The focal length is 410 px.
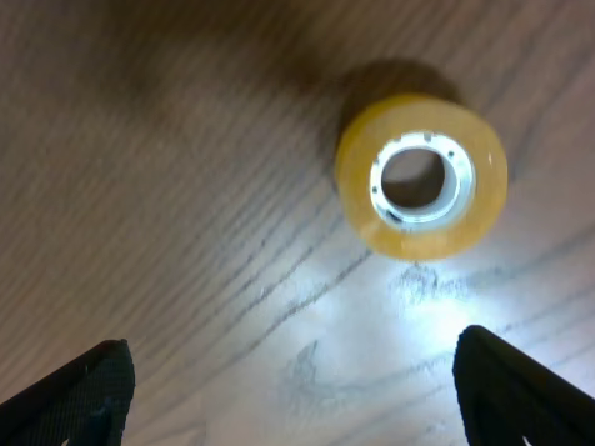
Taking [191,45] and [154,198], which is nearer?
[191,45]

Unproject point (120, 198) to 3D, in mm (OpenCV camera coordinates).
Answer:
(-69, -10, 155)

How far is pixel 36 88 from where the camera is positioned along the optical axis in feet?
0.459

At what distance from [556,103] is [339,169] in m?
0.079

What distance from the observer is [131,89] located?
14.0cm

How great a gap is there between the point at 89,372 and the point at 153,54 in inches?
4.17

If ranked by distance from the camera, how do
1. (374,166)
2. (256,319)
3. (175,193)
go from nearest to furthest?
(374,166) → (175,193) → (256,319)

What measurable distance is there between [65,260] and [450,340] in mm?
168

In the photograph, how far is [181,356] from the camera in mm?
183

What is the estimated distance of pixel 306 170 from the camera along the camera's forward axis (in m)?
0.151

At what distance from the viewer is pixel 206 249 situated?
163mm

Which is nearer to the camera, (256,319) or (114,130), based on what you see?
(114,130)

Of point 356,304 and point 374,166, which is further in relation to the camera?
point 356,304

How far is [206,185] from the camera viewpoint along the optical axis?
153mm

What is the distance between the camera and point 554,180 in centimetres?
15.2

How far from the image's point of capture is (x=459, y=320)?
17.4 centimetres

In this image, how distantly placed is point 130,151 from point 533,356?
189mm

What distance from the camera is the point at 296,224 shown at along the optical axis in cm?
15.9

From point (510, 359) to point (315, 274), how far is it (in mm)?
95

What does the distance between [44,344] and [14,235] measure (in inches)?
2.14

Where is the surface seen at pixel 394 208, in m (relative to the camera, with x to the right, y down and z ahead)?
(0.034, -0.005, 0.143)

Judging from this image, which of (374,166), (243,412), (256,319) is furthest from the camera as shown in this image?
(243,412)

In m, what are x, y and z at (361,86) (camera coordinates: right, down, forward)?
(0.022, -0.047, 0.140)
